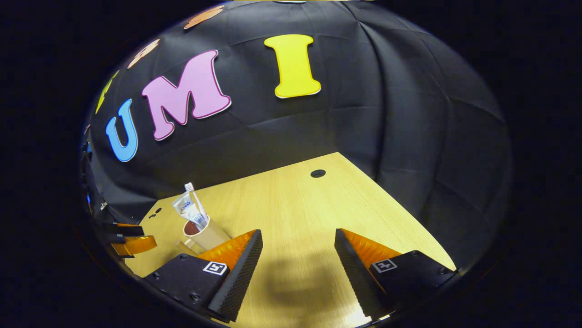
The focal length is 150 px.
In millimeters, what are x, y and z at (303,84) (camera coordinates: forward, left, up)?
(439, -44, 341)

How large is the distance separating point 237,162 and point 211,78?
396mm

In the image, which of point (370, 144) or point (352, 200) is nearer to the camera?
point (352, 200)

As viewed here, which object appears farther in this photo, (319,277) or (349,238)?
(319,277)

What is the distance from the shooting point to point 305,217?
1.116 feet

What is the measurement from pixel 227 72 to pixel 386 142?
2.318 feet

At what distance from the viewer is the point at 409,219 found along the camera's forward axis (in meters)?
0.23

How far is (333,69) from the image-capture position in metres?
0.41

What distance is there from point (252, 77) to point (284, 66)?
4.72 inches

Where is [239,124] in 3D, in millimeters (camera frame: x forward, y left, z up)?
(482, 188, 180)

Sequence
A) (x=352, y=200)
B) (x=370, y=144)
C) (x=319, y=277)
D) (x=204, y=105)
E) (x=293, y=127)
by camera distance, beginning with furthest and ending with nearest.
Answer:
(x=370, y=144) > (x=293, y=127) > (x=204, y=105) > (x=352, y=200) > (x=319, y=277)

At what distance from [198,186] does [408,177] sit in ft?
3.27

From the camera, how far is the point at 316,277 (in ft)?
0.61

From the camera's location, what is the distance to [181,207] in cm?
22.5

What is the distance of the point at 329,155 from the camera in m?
0.65

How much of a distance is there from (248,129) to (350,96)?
424 mm

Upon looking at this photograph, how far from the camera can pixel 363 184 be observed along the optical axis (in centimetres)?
40.4

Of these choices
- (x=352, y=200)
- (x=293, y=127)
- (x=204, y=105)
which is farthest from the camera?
(x=293, y=127)

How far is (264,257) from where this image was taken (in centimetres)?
25.0

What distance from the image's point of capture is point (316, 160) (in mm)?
625

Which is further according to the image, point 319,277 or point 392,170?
point 392,170

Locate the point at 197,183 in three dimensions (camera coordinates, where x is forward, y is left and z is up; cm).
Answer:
(59.9, 45.5, -8.0)

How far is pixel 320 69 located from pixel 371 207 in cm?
53.3
